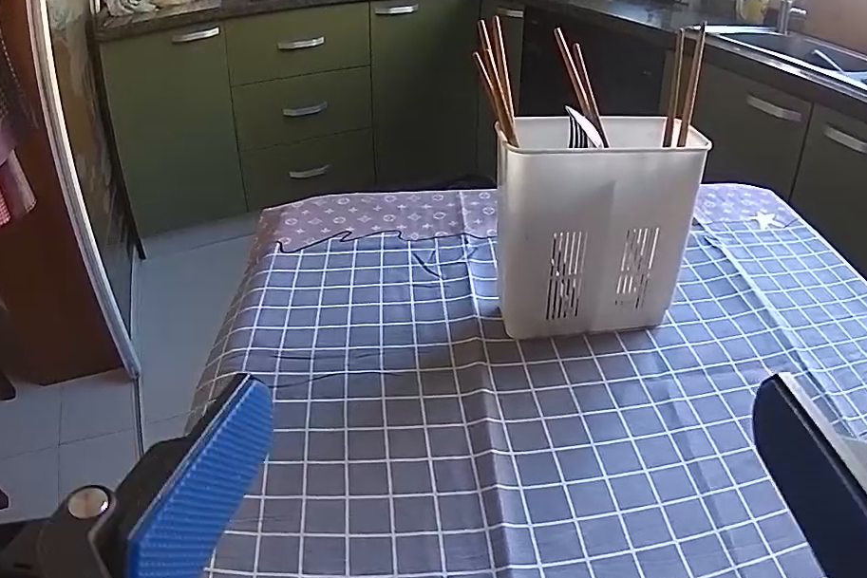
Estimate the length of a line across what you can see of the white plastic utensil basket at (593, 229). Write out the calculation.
Actual span ~ 14.0 cm
Edge pixels: (497, 227), (688, 227)
Span in pixels = 688 - 497 = 191 px
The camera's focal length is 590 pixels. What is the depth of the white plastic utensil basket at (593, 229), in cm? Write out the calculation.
Depth = focal length * actual span / span in pixels = 590 * 14.0 / 191 = 43.2 cm
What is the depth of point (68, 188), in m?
0.987
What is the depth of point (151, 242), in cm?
170.6
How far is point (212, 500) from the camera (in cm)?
8.2
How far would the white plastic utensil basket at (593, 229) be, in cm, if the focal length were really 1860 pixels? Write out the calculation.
Depth = focal length * actual span / span in pixels = 1860 * 14.0 / 191 = 136.3 cm
